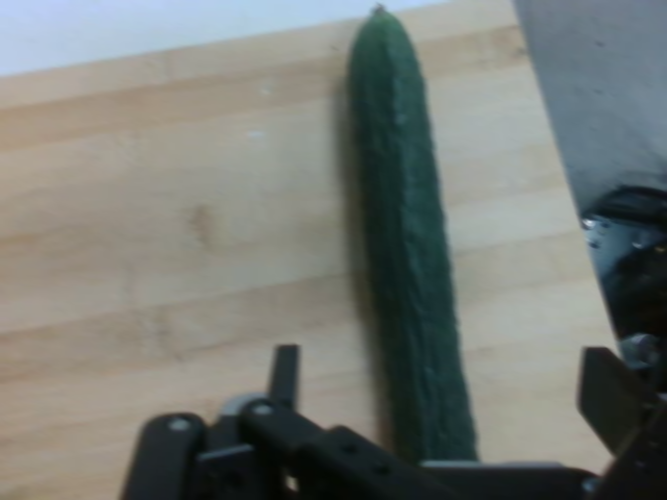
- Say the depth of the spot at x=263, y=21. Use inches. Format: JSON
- {"answer_in": 13.9}
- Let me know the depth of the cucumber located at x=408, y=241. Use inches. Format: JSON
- {"answer_in": 11.1}
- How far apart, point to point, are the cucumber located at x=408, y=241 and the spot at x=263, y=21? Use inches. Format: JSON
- {"answer_in": 6.3}
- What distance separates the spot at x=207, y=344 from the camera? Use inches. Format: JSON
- {"answer_in": 11.9}
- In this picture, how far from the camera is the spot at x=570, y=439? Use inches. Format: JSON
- {"answer_in": 11.6}
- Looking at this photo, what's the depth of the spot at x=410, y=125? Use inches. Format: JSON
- {"answer_in": 11.5}
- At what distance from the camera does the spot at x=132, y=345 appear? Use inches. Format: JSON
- {"answer_in": 11.9}
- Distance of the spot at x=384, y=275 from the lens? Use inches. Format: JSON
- {"answer_in": 11.2}
